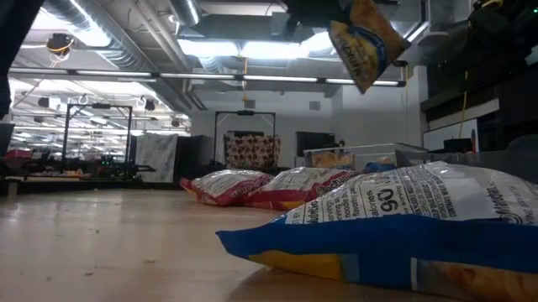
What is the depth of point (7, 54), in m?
0.393
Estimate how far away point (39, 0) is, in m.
0.410
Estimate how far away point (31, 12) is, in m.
0.405
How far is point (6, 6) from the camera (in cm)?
37.6
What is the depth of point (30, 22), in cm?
40.9
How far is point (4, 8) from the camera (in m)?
0.375
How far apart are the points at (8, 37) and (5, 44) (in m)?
0.011
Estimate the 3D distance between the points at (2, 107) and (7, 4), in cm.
14.3
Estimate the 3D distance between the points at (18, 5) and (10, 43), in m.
0.054
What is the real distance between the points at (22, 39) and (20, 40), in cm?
0.3
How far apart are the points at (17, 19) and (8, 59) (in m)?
0.058
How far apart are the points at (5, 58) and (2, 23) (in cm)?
4.8
